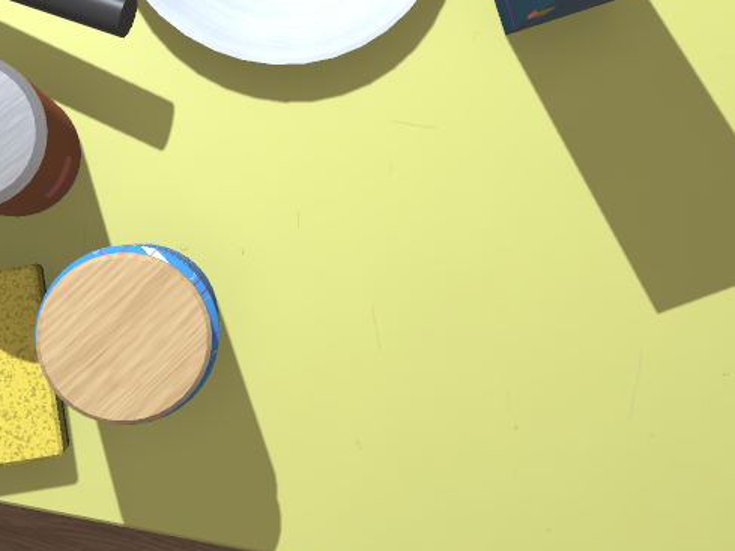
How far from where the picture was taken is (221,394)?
577 mm

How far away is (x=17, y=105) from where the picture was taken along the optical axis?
440mm

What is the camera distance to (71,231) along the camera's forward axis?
1.848 ft

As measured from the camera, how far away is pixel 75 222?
0.564m

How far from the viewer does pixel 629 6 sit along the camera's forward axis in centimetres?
60.2

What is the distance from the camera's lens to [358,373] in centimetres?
58.8

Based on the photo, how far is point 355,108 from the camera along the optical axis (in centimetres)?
58.2

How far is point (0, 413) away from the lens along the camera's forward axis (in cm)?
53.7

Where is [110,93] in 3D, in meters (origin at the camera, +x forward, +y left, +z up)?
(0.564, 0.136, 0.096)

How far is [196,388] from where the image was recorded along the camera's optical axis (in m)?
0.461
